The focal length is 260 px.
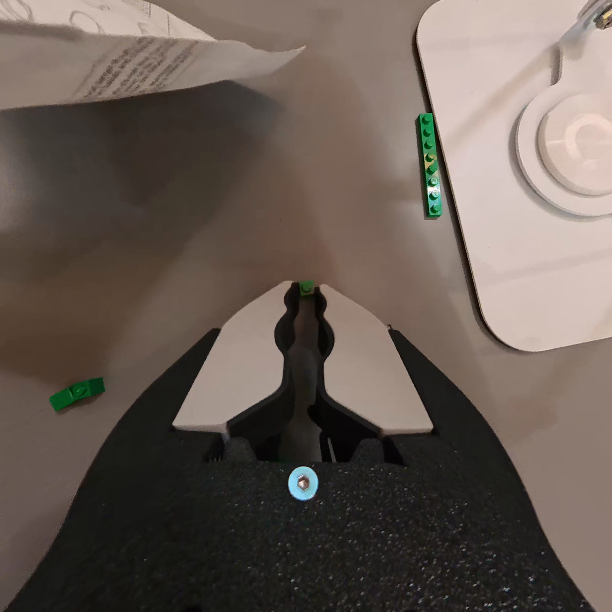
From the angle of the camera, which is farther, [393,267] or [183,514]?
[393,267]

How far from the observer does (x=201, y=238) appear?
0.15 m

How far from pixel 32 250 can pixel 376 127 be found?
0.686ft

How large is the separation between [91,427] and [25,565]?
0.07m

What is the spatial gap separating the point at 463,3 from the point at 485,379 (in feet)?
0.78

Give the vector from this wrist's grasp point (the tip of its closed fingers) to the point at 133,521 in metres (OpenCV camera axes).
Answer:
(-0.030, 0.047, -0.099)

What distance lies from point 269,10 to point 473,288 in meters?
0.21

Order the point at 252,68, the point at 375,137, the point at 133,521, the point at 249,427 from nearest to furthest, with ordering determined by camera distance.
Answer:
1. the point at 133,521
2. the point at 249,427
3. the point at 252,68
4. the point at 375,137

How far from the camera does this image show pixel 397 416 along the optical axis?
6.5 cm

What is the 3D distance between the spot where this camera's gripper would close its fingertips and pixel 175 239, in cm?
7.9

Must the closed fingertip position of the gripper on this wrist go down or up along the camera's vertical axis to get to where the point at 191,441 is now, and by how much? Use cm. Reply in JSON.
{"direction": "down", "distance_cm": 4.1}

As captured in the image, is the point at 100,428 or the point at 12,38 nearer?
the point at 12,38

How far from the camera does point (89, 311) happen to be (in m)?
0.14

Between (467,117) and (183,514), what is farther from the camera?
(467,117)

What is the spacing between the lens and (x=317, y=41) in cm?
16.0

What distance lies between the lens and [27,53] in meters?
0.06

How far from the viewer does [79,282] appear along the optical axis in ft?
0.46

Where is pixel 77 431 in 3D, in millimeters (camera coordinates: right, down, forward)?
(-119, 65, 133)

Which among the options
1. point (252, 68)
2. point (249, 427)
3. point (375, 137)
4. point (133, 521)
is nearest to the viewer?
point (133, 521)

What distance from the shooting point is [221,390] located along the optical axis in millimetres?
72

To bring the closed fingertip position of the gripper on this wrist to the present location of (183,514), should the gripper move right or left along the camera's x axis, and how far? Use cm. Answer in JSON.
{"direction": "left", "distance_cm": 2.2}

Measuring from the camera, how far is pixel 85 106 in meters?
0.15

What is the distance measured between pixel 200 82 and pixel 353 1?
132mm

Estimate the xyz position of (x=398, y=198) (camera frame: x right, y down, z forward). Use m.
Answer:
(0.056, -0.065, 0.155)

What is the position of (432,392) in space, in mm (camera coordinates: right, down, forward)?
(35, 24, 72)

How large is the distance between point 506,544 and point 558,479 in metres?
0.16

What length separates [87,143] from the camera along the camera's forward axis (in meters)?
0.15
